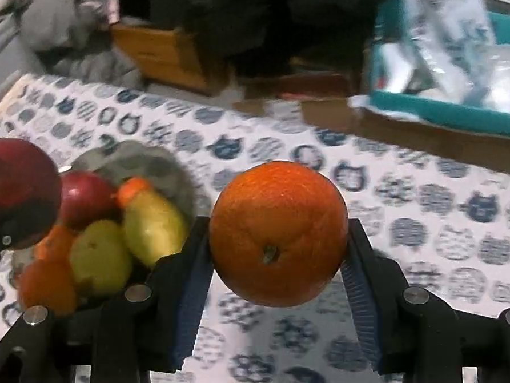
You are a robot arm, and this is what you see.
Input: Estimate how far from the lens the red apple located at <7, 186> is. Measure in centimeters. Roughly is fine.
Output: 14 centimeters
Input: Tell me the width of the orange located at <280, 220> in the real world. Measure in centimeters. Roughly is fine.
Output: 4 centimeters
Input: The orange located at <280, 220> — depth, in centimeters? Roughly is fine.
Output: 9 centimeters
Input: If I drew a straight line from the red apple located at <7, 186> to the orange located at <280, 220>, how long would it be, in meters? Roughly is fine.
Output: 0.15 meters
